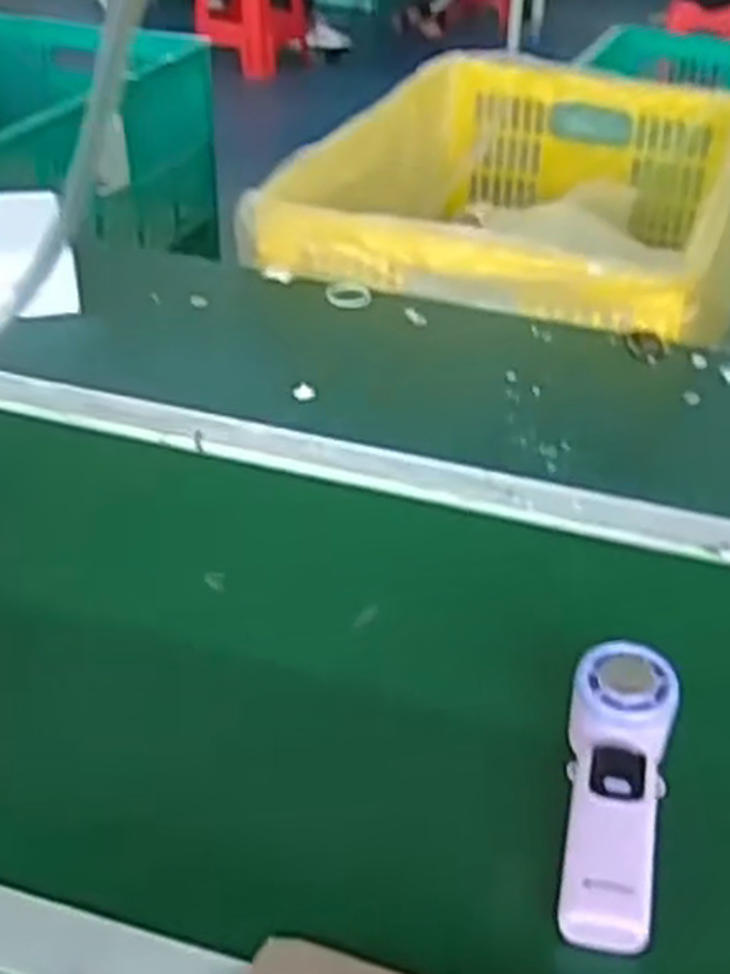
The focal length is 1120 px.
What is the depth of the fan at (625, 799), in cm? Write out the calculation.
Endpoints: (629, 641), (591, 951)
Real size ≈ 16.4 cm
Apparent size = √((629 − 591)² + (951 − 641)²) = 312 px
Depth = focal length × real size ÷ apparent size = 1120 × 16.4 ÷ 312 = 58.9 cm
